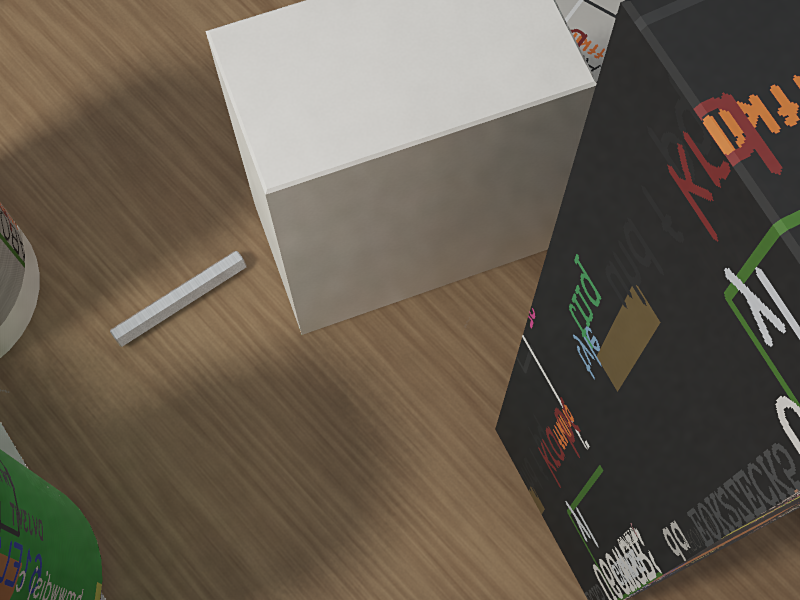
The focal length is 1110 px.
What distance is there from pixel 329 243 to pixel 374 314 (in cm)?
6.2

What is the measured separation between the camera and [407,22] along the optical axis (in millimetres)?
277

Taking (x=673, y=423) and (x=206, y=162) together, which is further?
(x=206, y=162)

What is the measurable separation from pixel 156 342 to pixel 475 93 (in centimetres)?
14.2

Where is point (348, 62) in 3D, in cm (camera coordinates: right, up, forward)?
(-1.3, 5.8, 27.3)

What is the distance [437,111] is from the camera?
0.877 feet

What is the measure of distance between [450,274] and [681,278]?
0.19 metres

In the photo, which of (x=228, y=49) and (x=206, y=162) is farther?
(x=206, y=162)

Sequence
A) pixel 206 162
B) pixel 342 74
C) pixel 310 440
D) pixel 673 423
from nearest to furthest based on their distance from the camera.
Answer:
pixel 673 423 → pixel 342 74 → pixel 310 440 → pixel 206 162

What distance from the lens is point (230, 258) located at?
1.168ft

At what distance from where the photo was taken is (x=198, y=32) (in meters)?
0.40

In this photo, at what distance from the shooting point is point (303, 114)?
0.877 ft

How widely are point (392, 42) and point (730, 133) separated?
15.3cm

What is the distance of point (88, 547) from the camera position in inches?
12.22

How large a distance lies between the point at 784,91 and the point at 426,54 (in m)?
0.15

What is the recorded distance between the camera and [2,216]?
33.0cm

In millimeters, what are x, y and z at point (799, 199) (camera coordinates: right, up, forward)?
(47, 12, 131)

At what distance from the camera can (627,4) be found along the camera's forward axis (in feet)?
0.46

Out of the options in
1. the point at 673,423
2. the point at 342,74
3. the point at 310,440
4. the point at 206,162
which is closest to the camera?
the point at 673,423

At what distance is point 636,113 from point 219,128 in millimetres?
250

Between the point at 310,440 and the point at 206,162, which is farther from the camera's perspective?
the point at 206,162

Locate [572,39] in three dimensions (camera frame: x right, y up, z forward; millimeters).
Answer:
(43, 64, 275)

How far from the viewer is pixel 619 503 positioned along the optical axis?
245 mm
